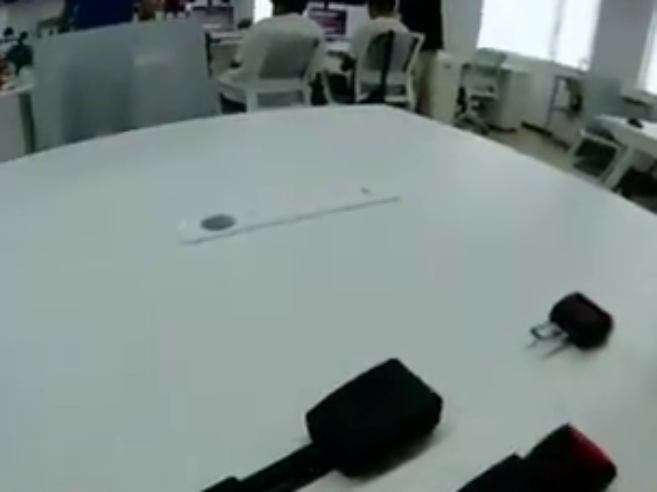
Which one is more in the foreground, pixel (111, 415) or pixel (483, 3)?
It looks like pixel (111, 415) is nearer.

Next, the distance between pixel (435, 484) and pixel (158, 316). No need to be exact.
~25 cm

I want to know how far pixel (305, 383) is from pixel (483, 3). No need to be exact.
The distance is about 546 cm.

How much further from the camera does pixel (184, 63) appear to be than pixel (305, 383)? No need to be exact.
About 75 cm.

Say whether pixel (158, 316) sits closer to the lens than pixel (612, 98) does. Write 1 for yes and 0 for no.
1

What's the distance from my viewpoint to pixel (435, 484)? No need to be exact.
Looks like 23 cm.

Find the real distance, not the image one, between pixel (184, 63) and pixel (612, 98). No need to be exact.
Best guess: 235 cm.

